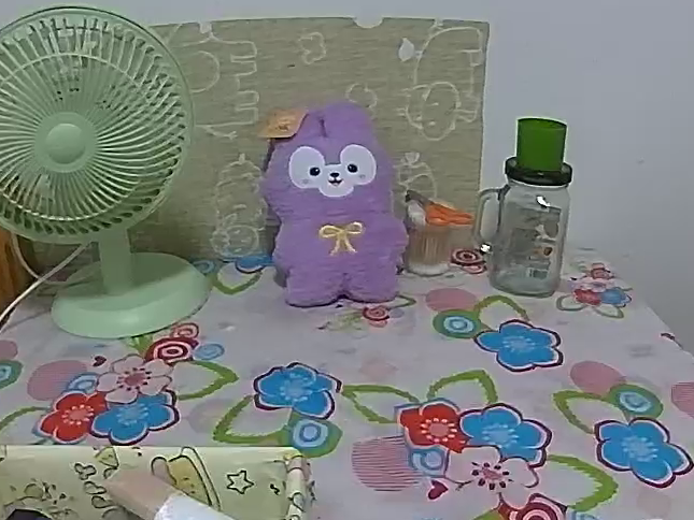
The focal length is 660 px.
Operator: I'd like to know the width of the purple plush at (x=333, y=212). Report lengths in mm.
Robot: ~130 mm
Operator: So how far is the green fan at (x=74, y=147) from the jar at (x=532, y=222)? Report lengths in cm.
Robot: ~45.7 cm
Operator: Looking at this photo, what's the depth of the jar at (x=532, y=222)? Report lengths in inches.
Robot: ~26.4 in
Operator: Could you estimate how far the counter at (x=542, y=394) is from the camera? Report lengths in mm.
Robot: ~547 mm
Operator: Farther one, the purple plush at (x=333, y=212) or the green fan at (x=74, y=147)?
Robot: the purple plush
